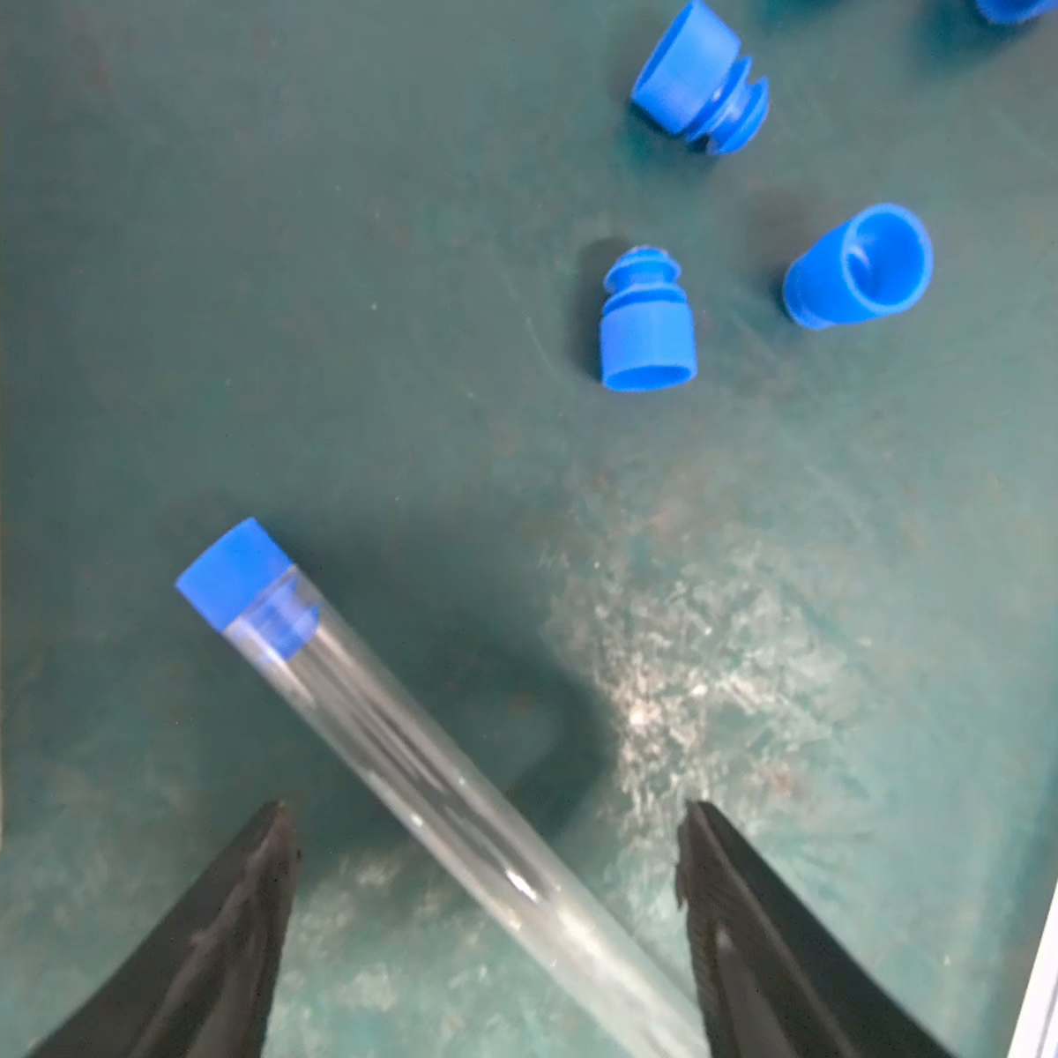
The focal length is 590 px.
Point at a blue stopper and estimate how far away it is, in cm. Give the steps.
Pixel: (696, 93)
Edges: (658, 45), (759, 127)
Size in pixels = sqrt((759 - 658)^2 + (127 - 45)^2) = 130 px
Physical size ≈ 2.1 cm
Distance from the camera = focal length * physical size / size in pixels = 590 * 2.1 / 130 = 9.5 cm
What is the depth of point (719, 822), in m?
0.089
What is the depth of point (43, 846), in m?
0.101
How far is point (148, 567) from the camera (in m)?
0.100
